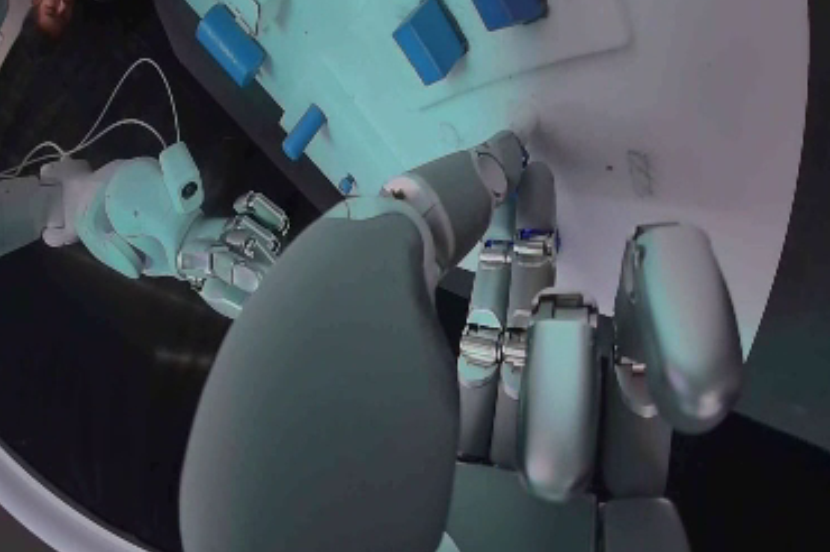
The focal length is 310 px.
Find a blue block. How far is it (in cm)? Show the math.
Location: (429, 37)
Edge pixels: (413, 12), (450, 68)
Size in pixels = sqrt((450 - 413)**2 + (68 - 12)**2) = 67 px
True size ~ 2.1 cm
Depth = focal length * true size / size in pixels = 310 * 2.1 / 67 = 9.7 cm
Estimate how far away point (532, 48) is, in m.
0.090
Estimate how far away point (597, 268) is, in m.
0.171
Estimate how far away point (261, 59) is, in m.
0.213
